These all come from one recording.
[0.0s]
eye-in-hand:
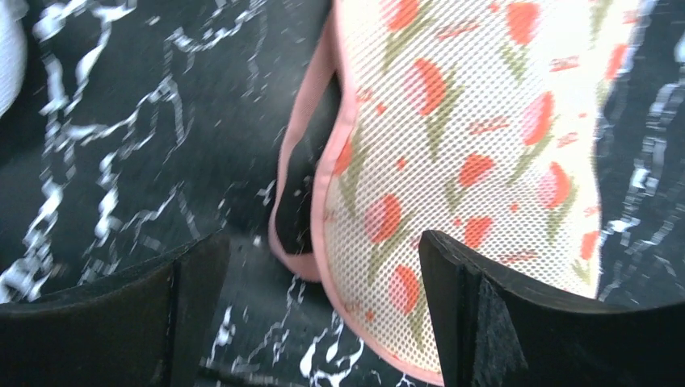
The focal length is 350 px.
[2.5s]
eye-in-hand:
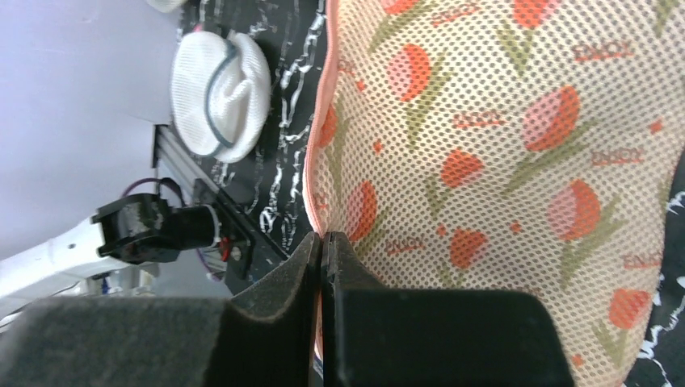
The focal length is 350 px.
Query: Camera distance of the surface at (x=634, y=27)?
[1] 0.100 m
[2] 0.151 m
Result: 2
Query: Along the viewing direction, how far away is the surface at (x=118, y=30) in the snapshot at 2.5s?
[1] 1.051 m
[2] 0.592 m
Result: 2
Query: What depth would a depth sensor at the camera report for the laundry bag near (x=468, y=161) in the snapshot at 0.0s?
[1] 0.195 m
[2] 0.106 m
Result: 1
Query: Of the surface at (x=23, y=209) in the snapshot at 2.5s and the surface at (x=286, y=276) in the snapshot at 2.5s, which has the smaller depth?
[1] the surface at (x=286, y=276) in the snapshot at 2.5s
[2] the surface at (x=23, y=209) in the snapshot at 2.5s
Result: 1
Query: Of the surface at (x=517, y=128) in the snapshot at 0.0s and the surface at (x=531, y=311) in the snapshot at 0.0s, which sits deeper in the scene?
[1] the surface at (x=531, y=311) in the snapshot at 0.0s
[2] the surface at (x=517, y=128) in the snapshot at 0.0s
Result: 2
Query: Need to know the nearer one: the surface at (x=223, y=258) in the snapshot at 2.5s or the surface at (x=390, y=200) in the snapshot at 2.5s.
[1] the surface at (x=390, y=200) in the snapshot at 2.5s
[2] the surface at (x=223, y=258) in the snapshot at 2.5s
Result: 1
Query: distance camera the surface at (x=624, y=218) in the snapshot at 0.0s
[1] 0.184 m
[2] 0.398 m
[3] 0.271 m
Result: 3
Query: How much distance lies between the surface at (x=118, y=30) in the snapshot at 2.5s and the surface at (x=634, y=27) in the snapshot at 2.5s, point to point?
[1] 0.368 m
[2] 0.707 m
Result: 2
